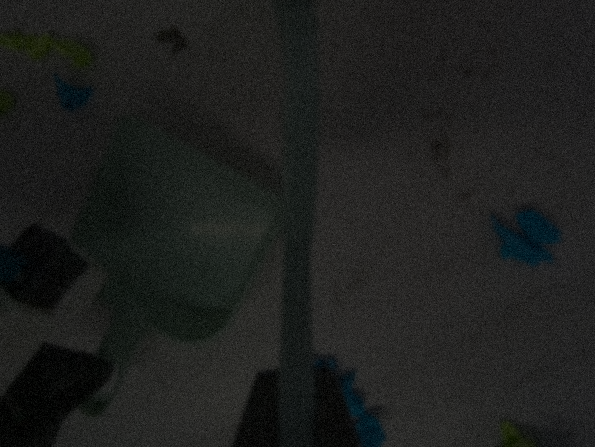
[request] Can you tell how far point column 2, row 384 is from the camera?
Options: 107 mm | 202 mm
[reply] 202 mm
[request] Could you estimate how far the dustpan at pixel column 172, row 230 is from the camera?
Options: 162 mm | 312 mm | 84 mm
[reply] 312 mm
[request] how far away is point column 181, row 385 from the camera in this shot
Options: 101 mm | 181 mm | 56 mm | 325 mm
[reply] 325 mm
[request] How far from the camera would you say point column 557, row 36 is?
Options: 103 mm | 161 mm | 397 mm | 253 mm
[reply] 253 mm
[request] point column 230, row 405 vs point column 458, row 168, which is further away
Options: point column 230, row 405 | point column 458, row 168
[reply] point column 230, row 405
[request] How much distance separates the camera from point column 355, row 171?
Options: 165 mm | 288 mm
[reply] 288 mm
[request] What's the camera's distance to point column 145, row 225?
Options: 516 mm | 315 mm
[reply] 315 mm
